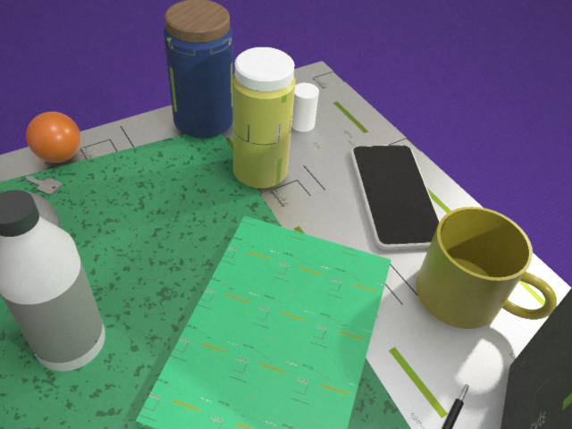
Input: Let me know the depth of the jar @ (199, 67).
Output: Looks like 59.5 centimetres.
Input: How much further away from here is pixel (221, 11) than the bottle @ (46, 286)?
Output: 21.5 centimetres behind.
Input: dist the jar @ (199, 67) to the plug @ (455, 409)?
Output: approx 42.0 centimetres
